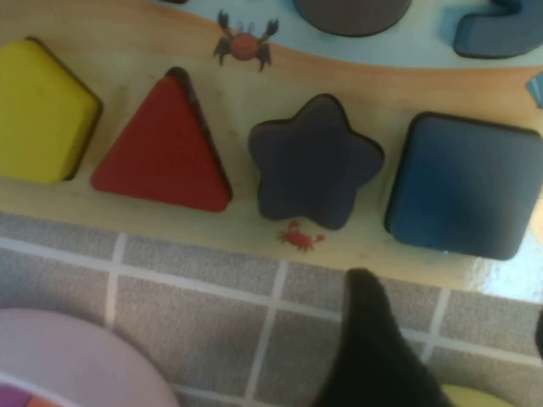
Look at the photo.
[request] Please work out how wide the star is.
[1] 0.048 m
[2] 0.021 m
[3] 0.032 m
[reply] 3
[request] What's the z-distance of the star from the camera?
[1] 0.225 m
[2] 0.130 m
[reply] 2
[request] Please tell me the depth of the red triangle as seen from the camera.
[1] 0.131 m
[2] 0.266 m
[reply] 1
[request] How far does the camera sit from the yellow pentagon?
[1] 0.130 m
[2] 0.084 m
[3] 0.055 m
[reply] 1
